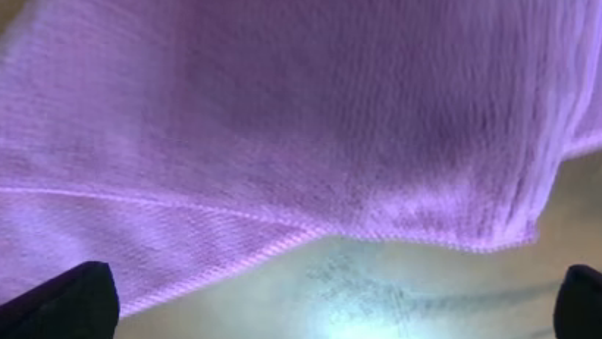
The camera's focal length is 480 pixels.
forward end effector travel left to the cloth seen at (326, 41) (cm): 9.0
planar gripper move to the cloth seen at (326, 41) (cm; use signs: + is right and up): (-0.1, +2.4)
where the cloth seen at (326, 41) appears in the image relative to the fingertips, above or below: above
